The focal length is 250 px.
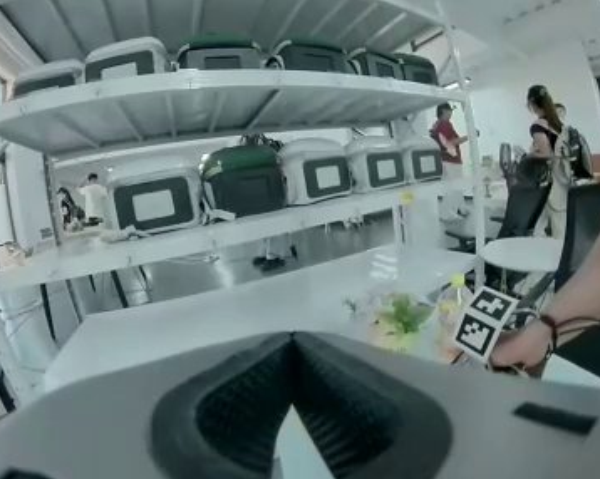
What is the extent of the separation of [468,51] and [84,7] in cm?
482.1

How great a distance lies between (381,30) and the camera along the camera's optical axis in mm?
1029

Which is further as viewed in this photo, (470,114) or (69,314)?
(69,314)

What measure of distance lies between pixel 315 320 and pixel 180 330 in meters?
0.499

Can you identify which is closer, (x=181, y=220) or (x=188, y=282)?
(x=181, y=220)

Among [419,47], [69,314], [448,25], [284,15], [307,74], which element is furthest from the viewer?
[419,47]

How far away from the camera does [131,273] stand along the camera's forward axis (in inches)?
110.97

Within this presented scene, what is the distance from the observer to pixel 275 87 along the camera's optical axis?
2.084 feet

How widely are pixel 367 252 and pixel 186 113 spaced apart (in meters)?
1.257

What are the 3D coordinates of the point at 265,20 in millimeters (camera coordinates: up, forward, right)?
(946, 851, -140)

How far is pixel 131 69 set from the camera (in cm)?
56.0

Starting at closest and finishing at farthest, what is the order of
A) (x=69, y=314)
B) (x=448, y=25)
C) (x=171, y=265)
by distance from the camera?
1. (x=448, y=25)
2. (x=69, y=314)
3. (x=171, y=265)

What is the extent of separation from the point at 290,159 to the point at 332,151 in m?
0.185

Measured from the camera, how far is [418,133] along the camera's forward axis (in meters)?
1.429

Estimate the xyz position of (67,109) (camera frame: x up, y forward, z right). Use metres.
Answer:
(0.319, 0.446, -0.597)

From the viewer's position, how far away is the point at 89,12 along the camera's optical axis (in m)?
0.495

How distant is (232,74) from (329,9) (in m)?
0.687

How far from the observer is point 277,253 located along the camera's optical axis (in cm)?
265.0

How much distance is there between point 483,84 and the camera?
348.8 centimetres

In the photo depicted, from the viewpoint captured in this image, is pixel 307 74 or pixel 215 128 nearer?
pixel 307 74

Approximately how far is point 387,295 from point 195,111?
33.67 inches

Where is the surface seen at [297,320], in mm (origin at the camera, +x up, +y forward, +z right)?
(-289, 884, -7)

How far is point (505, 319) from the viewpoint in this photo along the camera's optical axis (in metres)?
0.294
